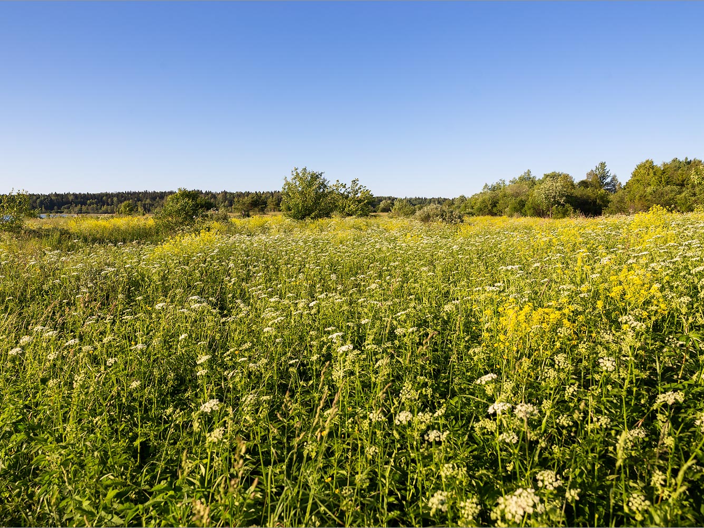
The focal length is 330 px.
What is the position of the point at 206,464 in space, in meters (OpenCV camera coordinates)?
(-1.13, 1.55, 2.50)

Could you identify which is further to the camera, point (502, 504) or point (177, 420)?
point (177, 420)

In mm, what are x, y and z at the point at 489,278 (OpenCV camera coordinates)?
(2686, 292, 6624)

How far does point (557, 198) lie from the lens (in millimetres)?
50521

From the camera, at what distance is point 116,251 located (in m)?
11.2

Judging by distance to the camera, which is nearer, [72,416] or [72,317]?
[72,416]

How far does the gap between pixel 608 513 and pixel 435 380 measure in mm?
1663

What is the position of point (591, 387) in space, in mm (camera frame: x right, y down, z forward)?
(2064, 1073, 2966)

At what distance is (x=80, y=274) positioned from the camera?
7513 millimetres

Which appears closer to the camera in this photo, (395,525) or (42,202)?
(395,525)

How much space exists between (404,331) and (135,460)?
2904mm

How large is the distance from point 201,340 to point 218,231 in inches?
607

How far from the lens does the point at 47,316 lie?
5.65 m

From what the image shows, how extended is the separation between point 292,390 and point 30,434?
7.62 feet

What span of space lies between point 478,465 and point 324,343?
2.44 m

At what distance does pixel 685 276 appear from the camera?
5015 mm

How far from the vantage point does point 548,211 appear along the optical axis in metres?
50.0

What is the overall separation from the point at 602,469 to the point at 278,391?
9.39ft

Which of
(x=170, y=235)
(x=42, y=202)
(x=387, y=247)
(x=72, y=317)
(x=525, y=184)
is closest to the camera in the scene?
(x=72, y=317)

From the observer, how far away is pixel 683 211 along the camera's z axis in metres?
29.2

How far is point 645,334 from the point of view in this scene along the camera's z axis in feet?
11.7

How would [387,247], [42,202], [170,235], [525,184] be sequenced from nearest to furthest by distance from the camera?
[387,247], [170,235], [42,202], [525,184]

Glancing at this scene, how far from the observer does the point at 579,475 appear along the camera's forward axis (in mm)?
2298
